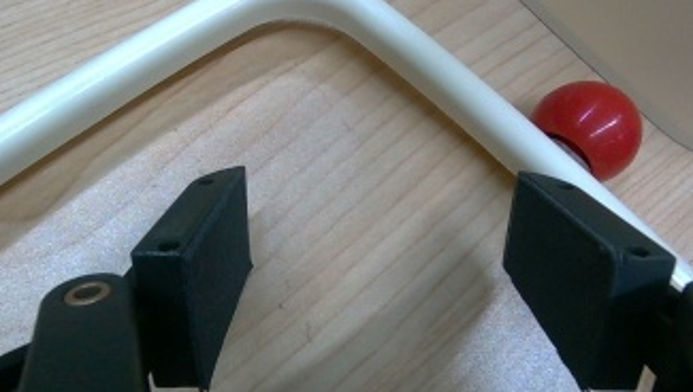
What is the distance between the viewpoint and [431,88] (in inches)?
4.41

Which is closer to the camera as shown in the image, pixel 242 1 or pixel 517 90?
pixel 242 1

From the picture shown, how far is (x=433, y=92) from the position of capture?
0.112 m

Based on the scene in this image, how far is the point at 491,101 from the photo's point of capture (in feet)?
0.347

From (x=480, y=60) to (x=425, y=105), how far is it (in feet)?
0.077

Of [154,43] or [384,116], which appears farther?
[384,116]

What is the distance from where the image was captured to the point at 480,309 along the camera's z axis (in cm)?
10.8

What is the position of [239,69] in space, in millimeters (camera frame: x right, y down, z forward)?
(-28, -34, 122)

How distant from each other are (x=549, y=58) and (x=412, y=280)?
0.261 ft

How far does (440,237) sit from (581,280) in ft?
0.145

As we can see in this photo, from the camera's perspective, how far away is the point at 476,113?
107 millimetres

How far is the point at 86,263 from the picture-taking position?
101 millimetres

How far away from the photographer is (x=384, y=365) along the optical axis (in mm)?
102

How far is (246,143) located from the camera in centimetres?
11.5

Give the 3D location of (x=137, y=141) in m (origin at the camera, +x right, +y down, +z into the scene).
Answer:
(-0.051, -0.013, 0.112)

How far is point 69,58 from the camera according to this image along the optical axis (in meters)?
0.118

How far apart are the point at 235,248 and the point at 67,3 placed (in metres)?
0.093

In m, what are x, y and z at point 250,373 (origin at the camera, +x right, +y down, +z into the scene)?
(-0.020, 0.038, 0.098)

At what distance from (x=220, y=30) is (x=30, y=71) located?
0.168 feet

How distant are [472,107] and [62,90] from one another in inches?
3.53
